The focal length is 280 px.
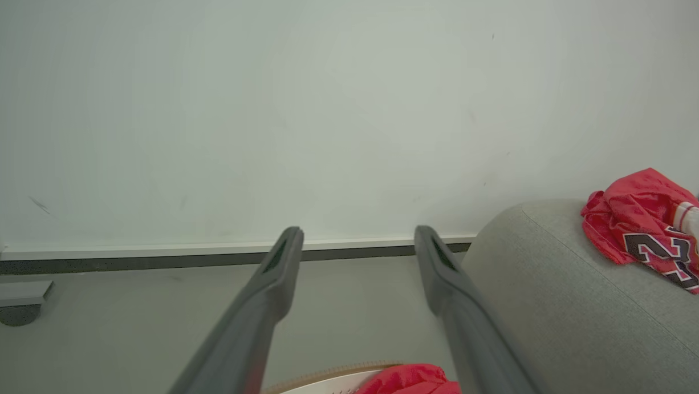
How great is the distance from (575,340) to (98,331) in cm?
82.7

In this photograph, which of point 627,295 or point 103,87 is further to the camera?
point 103,87

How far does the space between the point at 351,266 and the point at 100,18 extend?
2.306 ft

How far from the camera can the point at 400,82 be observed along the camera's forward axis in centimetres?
57.7

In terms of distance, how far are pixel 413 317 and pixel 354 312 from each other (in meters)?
0.147

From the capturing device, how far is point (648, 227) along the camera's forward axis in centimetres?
36.6

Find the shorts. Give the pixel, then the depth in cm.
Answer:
[405, 386], 35.7 cm

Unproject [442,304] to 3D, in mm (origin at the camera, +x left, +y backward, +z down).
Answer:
(-27, -79, 32)

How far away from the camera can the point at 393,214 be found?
0.756m

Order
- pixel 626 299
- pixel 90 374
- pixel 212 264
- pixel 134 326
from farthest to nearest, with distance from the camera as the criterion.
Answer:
pixel 212 264 > pixel 134 326 > pixel 90 374 > pixel 626 299

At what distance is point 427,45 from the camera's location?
1.811 ft

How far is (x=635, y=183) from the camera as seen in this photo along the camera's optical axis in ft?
1.422

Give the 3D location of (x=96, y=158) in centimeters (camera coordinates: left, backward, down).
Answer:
(46.7, -50.3, -7.2)

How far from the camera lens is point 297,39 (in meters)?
0.494

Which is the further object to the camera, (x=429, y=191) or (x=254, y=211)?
(x=429, y=191)

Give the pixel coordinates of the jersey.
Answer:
(642, 232)

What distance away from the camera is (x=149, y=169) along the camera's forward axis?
538mm

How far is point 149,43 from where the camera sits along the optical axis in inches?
17.40

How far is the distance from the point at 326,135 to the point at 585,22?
24.68 inches
